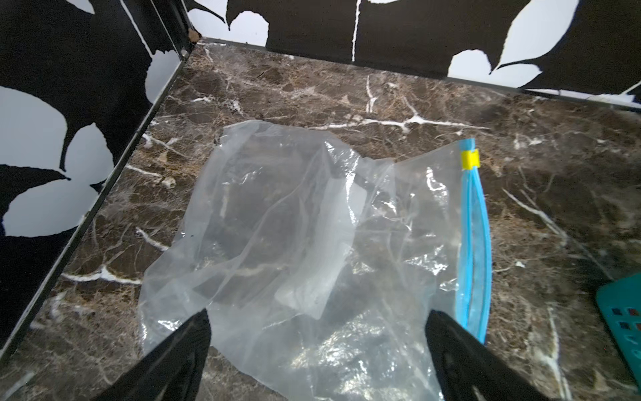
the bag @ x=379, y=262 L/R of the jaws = right
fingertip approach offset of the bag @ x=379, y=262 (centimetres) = 11.7
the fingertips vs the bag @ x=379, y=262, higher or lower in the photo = lower
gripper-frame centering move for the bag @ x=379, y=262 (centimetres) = right by 6.7; down by 7.7
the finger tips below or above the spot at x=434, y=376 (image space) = above
